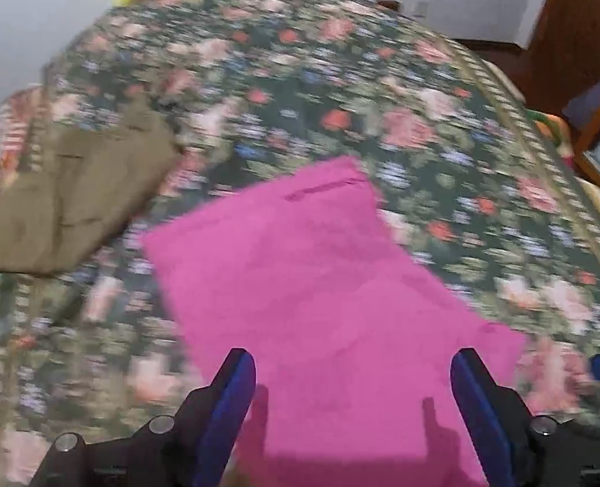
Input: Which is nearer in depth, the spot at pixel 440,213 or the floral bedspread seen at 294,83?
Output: The spot at pixel 440,213
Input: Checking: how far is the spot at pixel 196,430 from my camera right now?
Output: 0.076 metres
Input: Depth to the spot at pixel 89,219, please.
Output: 0.366 metres
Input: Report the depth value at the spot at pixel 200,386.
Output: 0.186 metres
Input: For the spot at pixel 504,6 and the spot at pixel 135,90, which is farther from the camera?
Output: The spot at pixel 504,6
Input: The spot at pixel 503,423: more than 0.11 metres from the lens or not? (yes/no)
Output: No
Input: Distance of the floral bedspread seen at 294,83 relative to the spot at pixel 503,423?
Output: 0.380 metres
